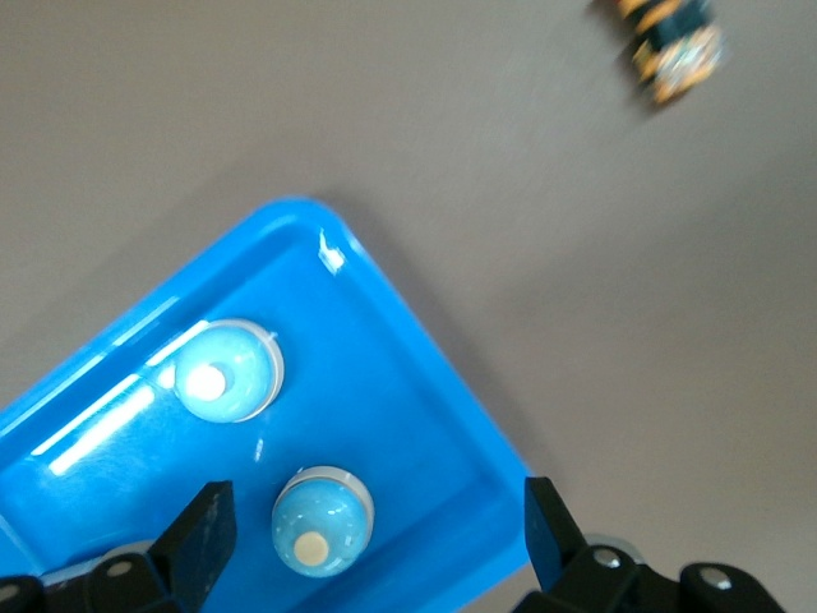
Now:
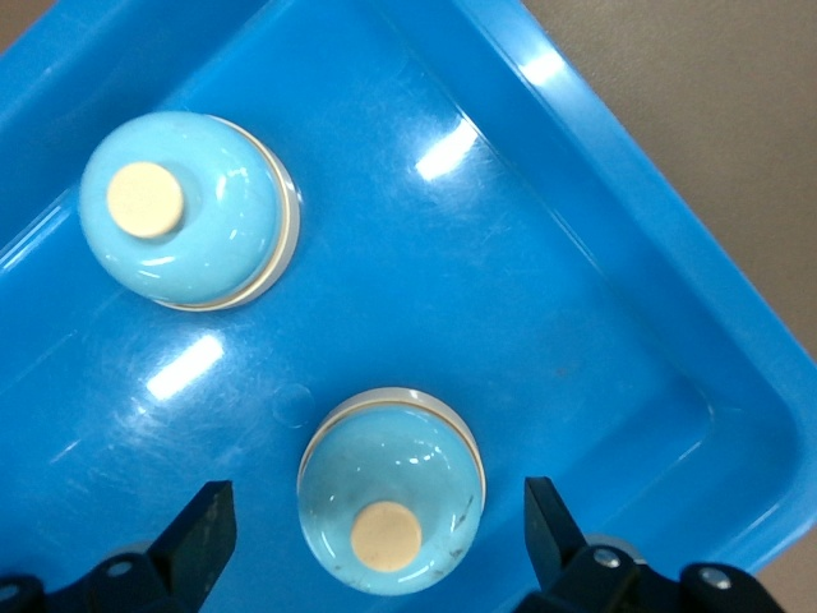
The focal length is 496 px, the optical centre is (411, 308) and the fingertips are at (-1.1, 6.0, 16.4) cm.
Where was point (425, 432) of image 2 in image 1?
[339, 496]
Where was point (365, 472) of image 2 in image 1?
[304, 516]
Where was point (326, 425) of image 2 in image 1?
[289, 486]
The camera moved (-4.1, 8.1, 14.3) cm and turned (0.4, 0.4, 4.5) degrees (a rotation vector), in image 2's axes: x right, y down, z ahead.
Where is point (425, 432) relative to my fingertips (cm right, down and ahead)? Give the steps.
Match in image 1: (339, 496)
Lens distortion: small
With the camera's turn undone = (339, 496) rotated by (-0.4, -0.4, -4.5) degrees = (350, 505)
Shift in x = 350 − 425 = -75 px
Pixels from centre = 350 − 411 = -61 px
Depth = (focal length × move right − pixels from centre × move ahead) ÷ shift = (496 × (-4.1) − (-61) × 14.3) ÷ (-75) = (-2033.6 − (-872.3)) ÷ (-75) = -1161.3 ÷ (-75) = 15.5 cm
Right of the camera = (x − centre x) × depth ÷ focal length = (425 − 411) × 15.5 ÷ 496 = 0.4 cm
Down from the camera = (y − centre y) × depth ÷ focal length = (432 − 308) × 15.5 ÷ 496 = 3.9 cm
Offset = (right, down, depth) − fingertips = (0.4, 3.9, 15.5) − (-1.1, 6.0, 16.4) = (1.5, -2.1, -0.9) cm
Would the fingertips close on that exact spot? no
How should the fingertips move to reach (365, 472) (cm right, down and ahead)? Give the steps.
Match in image 1: (304, 516)
Lens distortion: too large to triangulate
Estimated depth ≈ 14.0 cm
Right of the camera = (x − centre x) × depth ÷ focal length = (365 − 411) × 14.0 ÷ 496 = -1.3 cm
Down from the camera = (y − centre y) × depth ÷ focal length = (472 − 308) × 14.0 ÷ 496 = 4.6 cm
Offset = (right, down, depth) − fingertips = (-1.3, 4.6, 14.0) − (-1.1, 6.0, 16.4) = (-0.2, -1.4, -2.4) cm
Would the fingertips close on that exact spot? maybe
